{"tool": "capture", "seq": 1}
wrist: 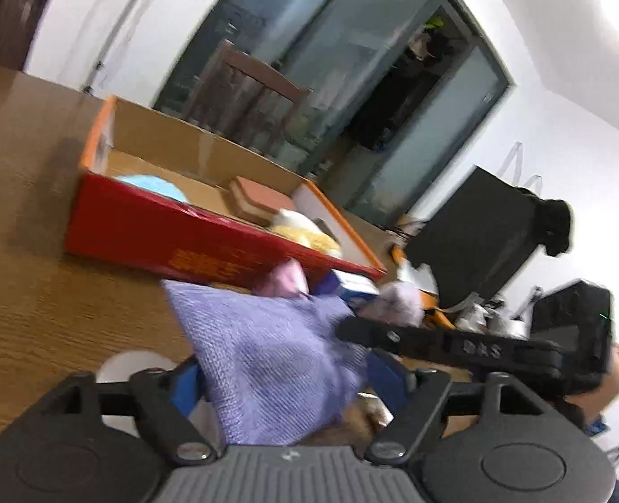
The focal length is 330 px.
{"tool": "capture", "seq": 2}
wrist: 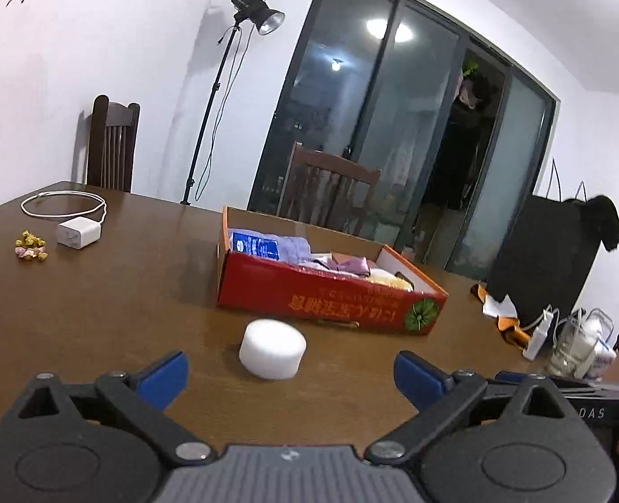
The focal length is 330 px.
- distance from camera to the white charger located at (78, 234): 14.8 in
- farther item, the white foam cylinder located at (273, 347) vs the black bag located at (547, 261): the black bag
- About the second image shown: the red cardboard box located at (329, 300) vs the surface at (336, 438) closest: the surface at (336, 438)
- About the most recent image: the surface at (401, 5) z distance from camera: 72.5 in
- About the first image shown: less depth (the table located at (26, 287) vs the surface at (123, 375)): the surface at (123, 375)
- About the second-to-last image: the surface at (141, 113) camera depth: 13.8 in
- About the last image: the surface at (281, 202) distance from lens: 57.8 in
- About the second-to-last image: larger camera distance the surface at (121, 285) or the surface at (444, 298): the surface at (444, 298)
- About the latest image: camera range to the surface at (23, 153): 18.4 in
